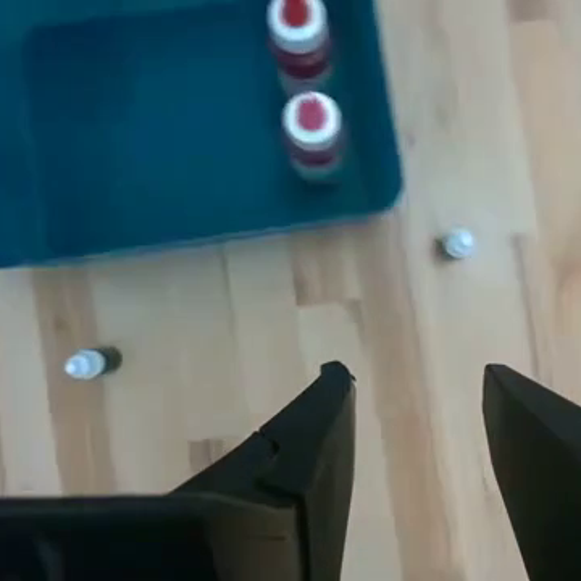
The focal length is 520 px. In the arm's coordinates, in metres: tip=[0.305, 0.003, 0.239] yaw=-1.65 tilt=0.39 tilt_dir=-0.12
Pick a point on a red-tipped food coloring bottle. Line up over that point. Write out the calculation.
Red-tipped food coloring bottle: pixel (312, 115)
Going straight down, the gripper lands at: (380, 333)
Offset right in the picture ≈ -0.038 m
Offset up in the picture ≈ 0.113 m
Picture right, in the arm's axes = (cos(yaw), sin(yaw)) = (cos(-1.65), sin(-1.65)) = (-0.079, -0.997)
Picture up, in the arm's axes = (-sin(yaw), cos(yaw)) = (0.997, -0.079)
Move = offset right × picture right + offset up × picture up = -0.038 × (-0.079, -0.997) + 0.113 × (0.997, -0.079) = (0.116, 0.029) m
Target = tip + move = (0.305, 0.003) + (0.116, 0.029) = (0.421, 0.032) m
Distance to move = √(0.116² + 0.029²) = 0.120 m
Lined up already (within 0.02 m)? 0.120 ≥ 0.02, so no
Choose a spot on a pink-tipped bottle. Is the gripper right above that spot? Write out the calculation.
Pink-tipped bottle: pixel (305, 54)
Going straight down, the gripper lands at: (380, 333)
Offset right in the picture ≈ -0.043 m
Offset up in the picture ≈ 0.152 m
Picture right, in the arm's axes = (cos(yaw), sin(yaw)) = (cos(-1.65), sin(-1.65)) = (-0.079, -0.997)
Picture up, in the arm's axes = (-sin(yaw), cos(yaw)) = (0.997, -0.079)
Move = offset right × picture right + offset up × picture up = -0.043 × (-0.079, -0.997) + 0.152 × (0.997, -0.079) = (0.155, 0.031) m
Target = tip + move = (0.305, 0.003) + (0.155, 0.031) = (0.460, 0.034) m
Distance to move = √(0.155² + 0.031²) = 0.158 m
Lined up (within 0.02 m)? 0.158 ≥ 0.02, so no
